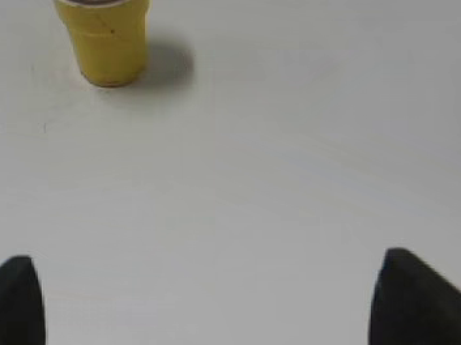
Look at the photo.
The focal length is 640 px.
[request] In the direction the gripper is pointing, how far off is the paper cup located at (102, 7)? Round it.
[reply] Ignoring sideways offset, the paper cup located at (102, 7) is ahead of the fingertips along the gripper's axis by 11 inches.
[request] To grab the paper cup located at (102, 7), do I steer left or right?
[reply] From the hand's current position, the paper cup located at (102, 7) is to the left.
